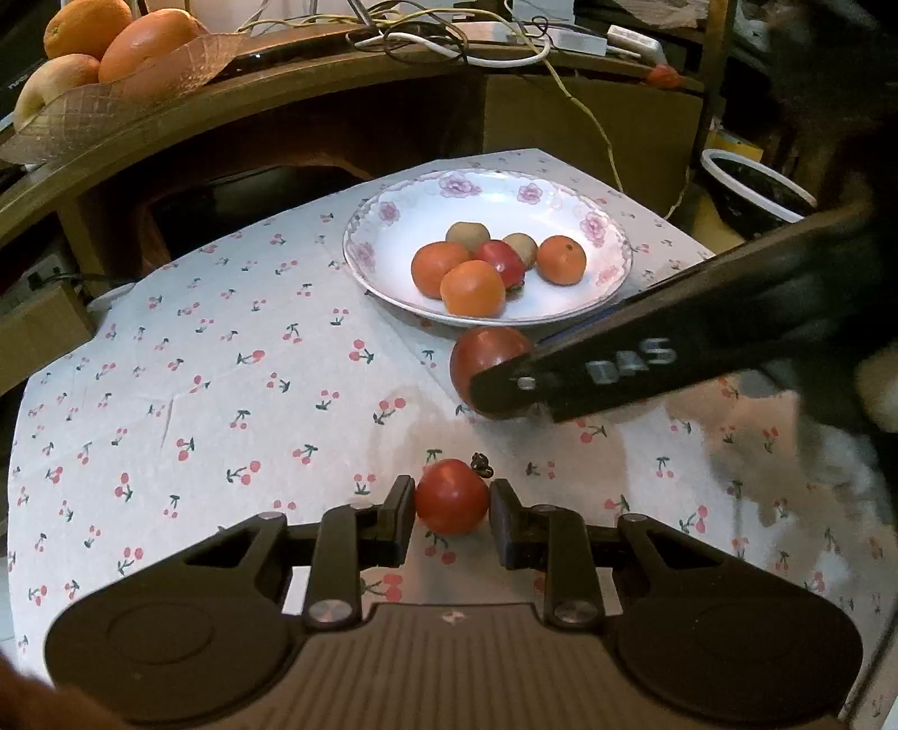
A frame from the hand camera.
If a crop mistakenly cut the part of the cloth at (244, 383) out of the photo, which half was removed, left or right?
Left

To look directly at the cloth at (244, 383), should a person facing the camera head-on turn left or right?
Right

